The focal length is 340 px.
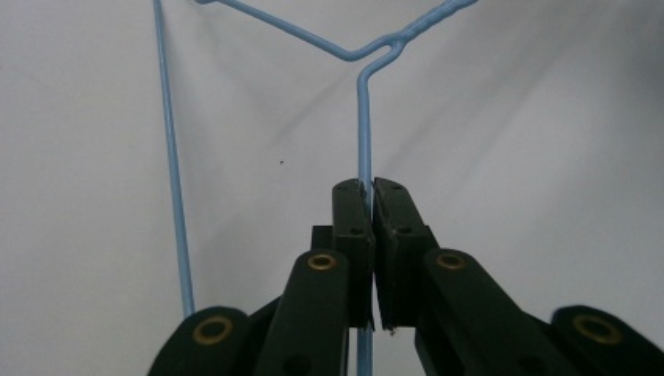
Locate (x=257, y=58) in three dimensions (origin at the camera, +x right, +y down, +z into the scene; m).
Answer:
(-0.050, -0.086, 0.226)

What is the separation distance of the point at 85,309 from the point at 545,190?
24.1 centimetres

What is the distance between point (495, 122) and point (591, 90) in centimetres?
6.8

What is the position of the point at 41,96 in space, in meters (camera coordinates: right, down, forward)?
(-0.185, -0.059, 0.215)

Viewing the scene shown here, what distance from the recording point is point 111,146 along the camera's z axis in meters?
0.199

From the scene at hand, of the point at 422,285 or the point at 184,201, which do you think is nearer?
the point at 422,285

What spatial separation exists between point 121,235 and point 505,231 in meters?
0.199

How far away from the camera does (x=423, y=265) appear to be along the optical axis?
2.79 inches

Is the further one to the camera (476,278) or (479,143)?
(479,143)

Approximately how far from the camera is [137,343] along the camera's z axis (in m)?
0.154

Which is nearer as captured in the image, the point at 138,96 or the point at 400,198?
the point at 400,198

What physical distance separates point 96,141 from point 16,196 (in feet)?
0.161

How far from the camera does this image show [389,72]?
0.219 metres

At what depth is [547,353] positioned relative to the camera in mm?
49

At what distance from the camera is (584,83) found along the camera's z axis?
0.696 feet

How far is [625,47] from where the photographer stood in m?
0.223

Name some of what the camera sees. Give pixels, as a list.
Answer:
- thin blue wire [364, 124]

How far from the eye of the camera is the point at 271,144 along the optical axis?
0.198 meters
